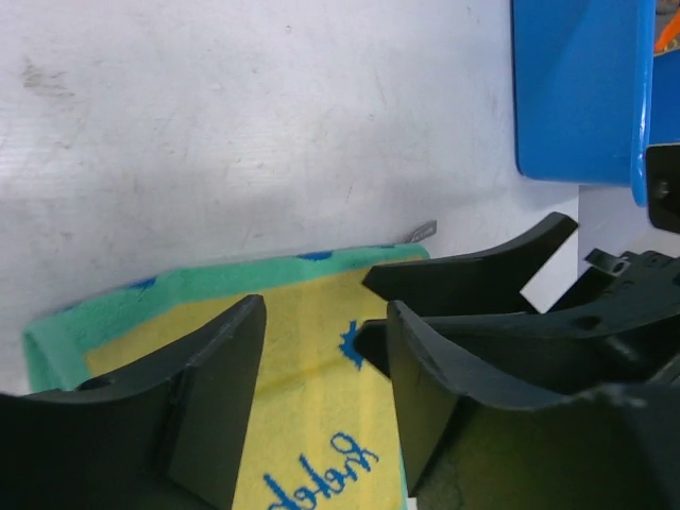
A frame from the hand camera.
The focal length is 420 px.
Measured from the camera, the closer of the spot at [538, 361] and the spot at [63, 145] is the spot at [538, 361].
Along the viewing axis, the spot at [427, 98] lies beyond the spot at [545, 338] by 21.1 cm.
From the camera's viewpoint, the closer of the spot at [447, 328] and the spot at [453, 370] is the spot at [453, 370].
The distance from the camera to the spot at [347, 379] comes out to 31.0 cm.
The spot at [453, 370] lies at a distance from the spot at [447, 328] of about 7.3 cm.
